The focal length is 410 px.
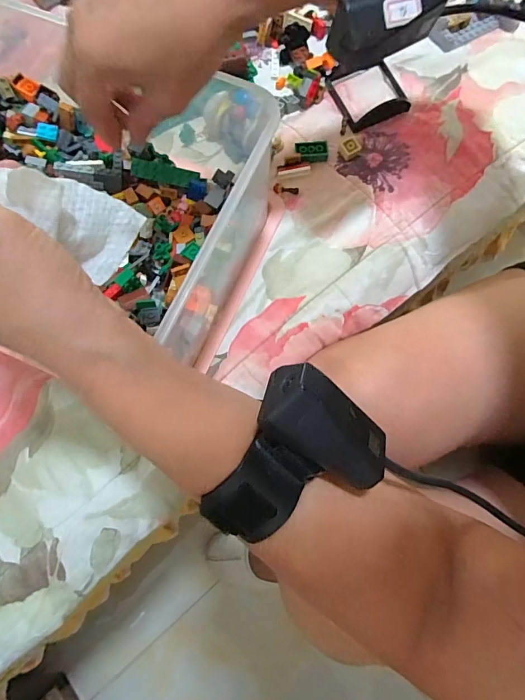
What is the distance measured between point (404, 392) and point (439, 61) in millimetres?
365

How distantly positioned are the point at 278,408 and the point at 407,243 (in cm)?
26.6

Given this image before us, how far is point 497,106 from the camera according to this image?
423 mm

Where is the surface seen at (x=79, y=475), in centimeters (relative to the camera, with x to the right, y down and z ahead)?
(-14.3, 9.8, 32.2)

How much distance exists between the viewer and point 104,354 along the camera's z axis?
178 mm

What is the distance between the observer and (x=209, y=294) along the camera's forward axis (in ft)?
1.114

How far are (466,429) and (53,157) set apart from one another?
1.375 feet

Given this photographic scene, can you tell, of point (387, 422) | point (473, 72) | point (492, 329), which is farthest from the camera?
point (473, 72)

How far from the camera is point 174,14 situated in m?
0.229

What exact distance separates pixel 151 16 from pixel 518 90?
1.287 feet

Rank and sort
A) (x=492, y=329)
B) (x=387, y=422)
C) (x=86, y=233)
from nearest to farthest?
(x=86, y=233)
(x=387, y=422)
(x=492, y=329)

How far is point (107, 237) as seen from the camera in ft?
0.792

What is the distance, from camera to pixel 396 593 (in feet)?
0.662

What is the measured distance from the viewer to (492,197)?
1.300 feet

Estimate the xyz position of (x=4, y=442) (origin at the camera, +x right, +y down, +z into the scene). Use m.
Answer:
(-0.205, 0.073, 0.328)

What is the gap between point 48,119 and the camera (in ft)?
1.211

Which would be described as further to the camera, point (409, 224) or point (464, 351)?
point (409, 224)

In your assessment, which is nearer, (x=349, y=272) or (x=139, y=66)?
(x=139, y=66)

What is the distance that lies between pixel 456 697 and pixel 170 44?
373 mm

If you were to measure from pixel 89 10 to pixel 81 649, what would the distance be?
86.6 centimetres

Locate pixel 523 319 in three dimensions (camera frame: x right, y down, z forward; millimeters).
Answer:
(220, -26, 348)

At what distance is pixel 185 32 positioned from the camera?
0.763ft
